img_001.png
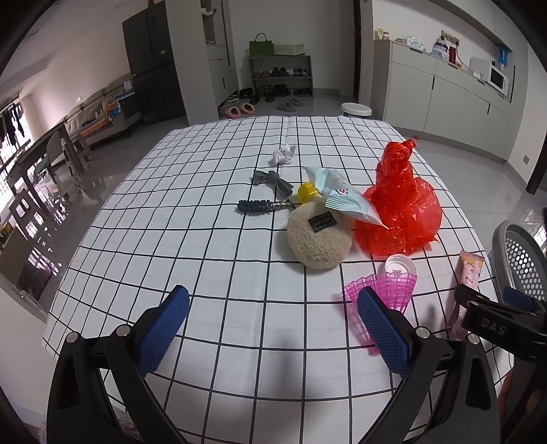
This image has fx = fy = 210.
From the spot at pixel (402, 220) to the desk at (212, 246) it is 22 centimetres.
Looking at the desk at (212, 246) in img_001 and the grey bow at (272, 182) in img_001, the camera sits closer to the desk.
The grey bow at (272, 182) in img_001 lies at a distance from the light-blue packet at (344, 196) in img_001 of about 14 centimetres.
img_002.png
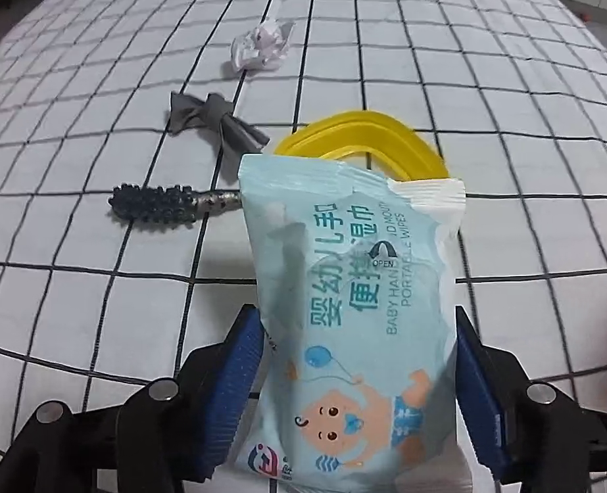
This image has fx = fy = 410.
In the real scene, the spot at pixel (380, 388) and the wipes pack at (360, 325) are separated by 2 centimetres, point to point.
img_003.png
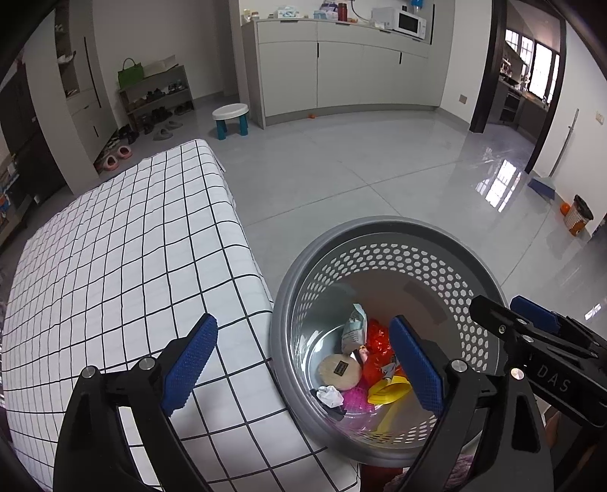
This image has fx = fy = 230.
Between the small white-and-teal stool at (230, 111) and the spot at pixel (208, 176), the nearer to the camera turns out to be the spot at pixel (208, 176).
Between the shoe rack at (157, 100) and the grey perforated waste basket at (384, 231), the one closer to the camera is the grey perforated waste basket.
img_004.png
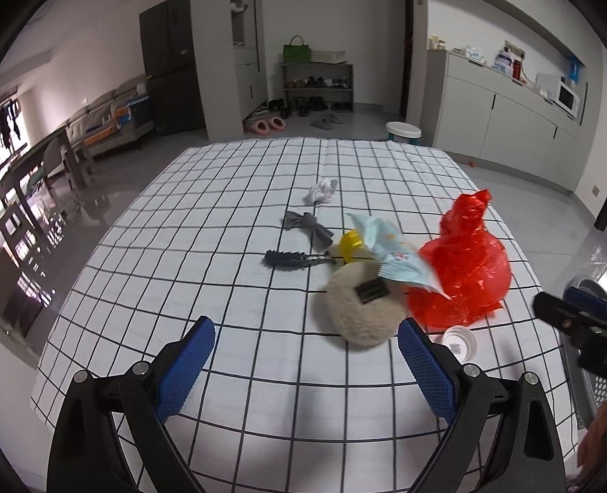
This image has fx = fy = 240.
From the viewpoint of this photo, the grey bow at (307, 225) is 29 centimetres away.
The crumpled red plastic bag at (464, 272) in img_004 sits 17 centimetres from the camera.
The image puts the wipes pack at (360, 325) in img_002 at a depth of 10 centimetres.
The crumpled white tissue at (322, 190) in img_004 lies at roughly 32 centimetres from the camera.
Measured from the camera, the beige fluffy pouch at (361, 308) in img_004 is 18 centimetres away.
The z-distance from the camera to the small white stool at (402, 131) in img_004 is 137 centimetres.
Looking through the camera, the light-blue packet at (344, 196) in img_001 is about 18 centimetres away.
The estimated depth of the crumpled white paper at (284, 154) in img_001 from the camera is 34 centimetres.
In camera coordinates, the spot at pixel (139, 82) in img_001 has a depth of 180 centimetres.
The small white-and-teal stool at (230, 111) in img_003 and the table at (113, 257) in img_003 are 141 centimetres apart.
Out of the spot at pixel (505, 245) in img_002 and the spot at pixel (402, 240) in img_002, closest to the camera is the spot at pixel (402, 240) in img_002.
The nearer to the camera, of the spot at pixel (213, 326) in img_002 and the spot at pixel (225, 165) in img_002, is the spot at pixel (213, 326) in img_002.
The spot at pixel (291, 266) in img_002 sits 10 centimetres from the camera.
